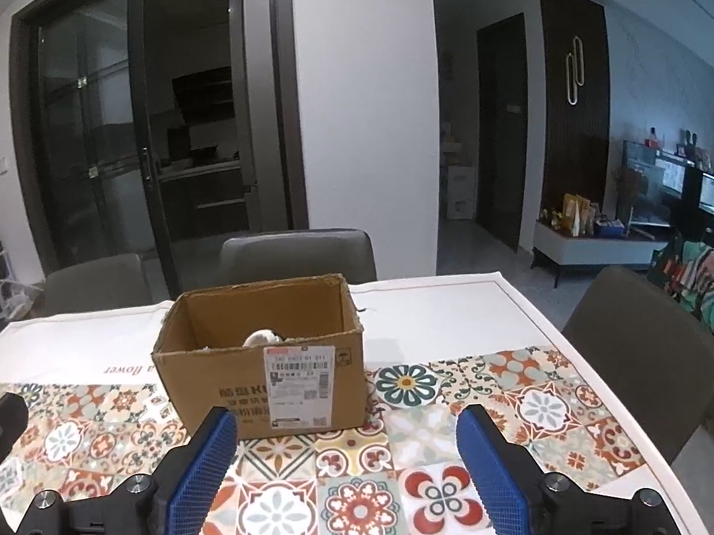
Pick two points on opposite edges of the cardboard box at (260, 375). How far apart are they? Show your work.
True span ≈ 20.3 cm
Edge pixels: (251, 283), (266, 436)
Span in the image = sqrt((266 - 251)^2 + (436 - 283)^2) = 154 px
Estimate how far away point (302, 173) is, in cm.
141.9
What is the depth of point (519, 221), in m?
2.695
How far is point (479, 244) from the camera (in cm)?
299.1
